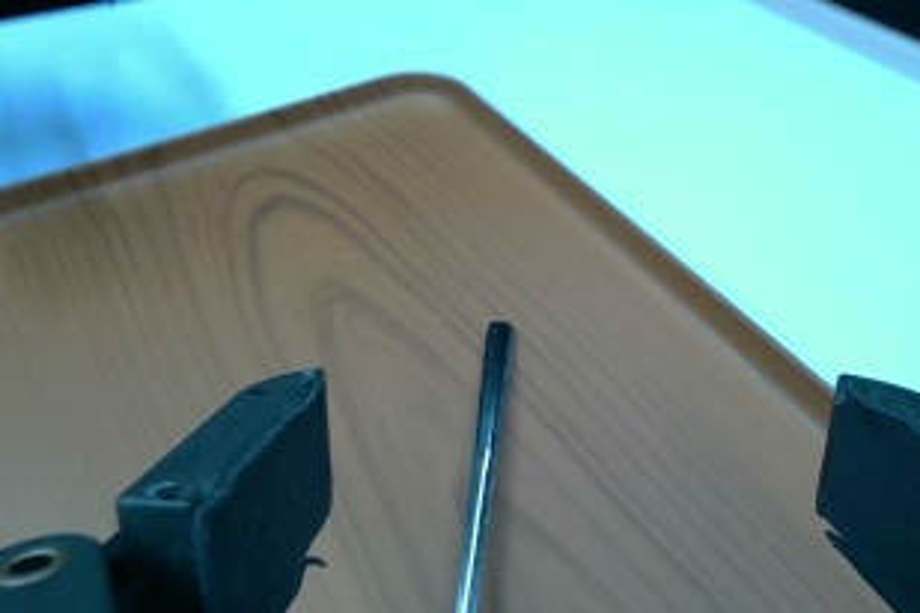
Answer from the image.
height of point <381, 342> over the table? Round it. 0.00m.
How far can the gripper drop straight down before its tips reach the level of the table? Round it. 0.09m.
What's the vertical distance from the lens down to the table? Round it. 0.18m.
